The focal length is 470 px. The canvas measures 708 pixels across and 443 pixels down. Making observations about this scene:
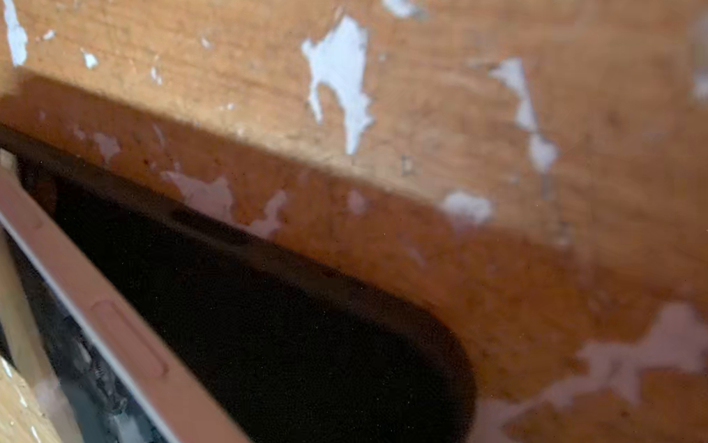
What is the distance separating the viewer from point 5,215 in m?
0.084

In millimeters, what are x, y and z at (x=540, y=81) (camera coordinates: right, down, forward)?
(22, -17, 70)

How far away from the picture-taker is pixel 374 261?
0.275 ft

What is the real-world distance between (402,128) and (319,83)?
0.016 m

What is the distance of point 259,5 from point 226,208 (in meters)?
0.036

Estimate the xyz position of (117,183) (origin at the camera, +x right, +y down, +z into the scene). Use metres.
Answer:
(-0.055, -0.009, 0.100)

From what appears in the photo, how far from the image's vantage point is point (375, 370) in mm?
78

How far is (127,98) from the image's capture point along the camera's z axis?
9.8 cm

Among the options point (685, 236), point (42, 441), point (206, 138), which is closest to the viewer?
point (685, 236)

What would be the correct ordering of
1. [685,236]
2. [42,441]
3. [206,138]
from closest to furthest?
[685,236]
[206,138]
[42,441]

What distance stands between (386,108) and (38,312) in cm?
7.8

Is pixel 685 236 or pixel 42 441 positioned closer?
pixel 685 236

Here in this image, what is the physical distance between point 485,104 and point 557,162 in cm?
1.2

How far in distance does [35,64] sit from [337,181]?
9.0 centimetres

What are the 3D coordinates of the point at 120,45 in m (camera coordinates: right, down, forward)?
(-0.052, -0.037, 0.096)

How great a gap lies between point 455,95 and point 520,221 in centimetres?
1.9

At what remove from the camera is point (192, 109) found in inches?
3.63

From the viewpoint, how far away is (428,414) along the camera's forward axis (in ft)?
0.252

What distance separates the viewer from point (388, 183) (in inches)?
3.16

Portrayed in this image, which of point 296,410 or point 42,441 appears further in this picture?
point 42,441

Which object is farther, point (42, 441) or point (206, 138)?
point (42, 441)

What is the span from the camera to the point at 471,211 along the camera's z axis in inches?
3.01

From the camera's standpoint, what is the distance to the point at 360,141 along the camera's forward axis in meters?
0.081
